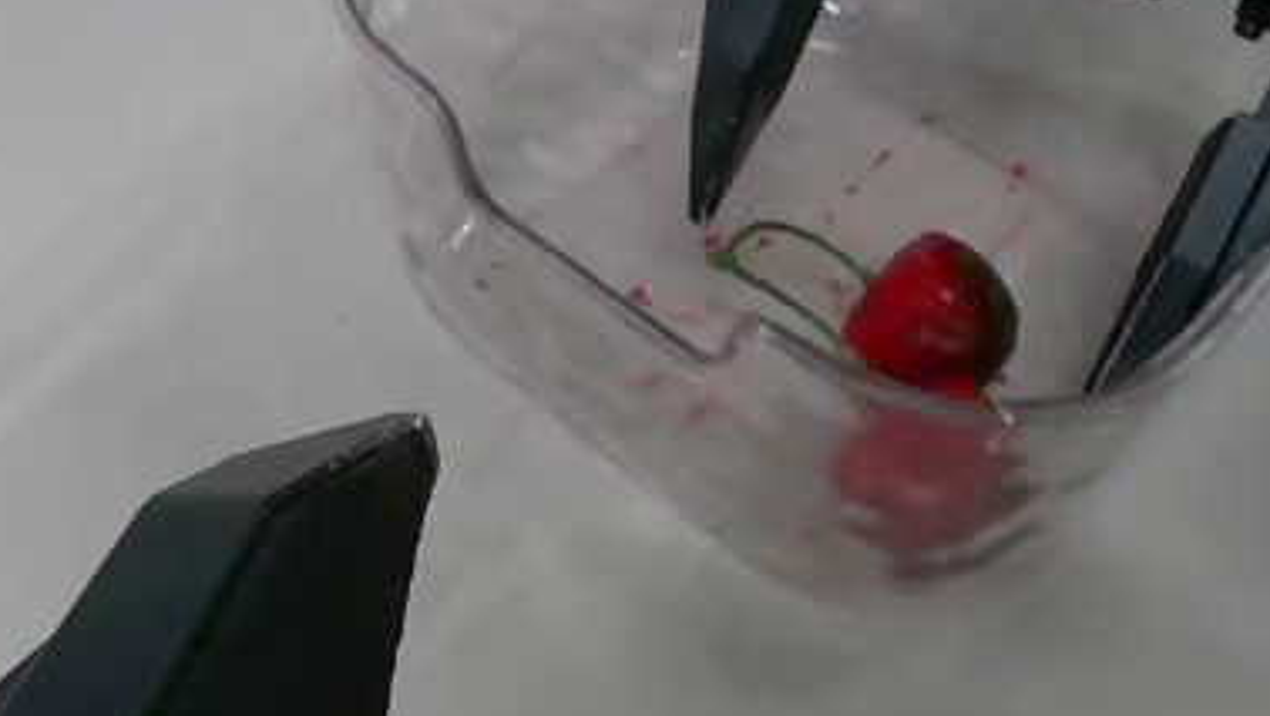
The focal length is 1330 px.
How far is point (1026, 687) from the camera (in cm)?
22.0
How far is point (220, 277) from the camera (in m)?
0.26
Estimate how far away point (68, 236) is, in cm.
26.4
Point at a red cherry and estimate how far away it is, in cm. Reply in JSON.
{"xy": [935, 317], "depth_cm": 23.0}
